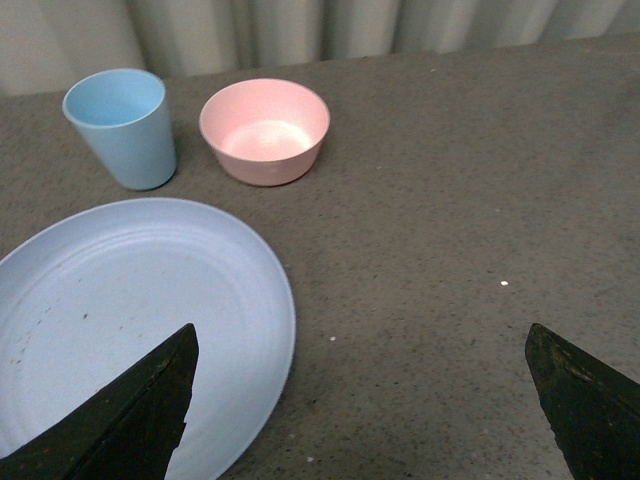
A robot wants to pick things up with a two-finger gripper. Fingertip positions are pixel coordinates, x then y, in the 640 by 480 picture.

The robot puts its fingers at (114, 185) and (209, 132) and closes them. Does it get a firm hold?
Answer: No

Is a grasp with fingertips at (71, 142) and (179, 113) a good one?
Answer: Yes

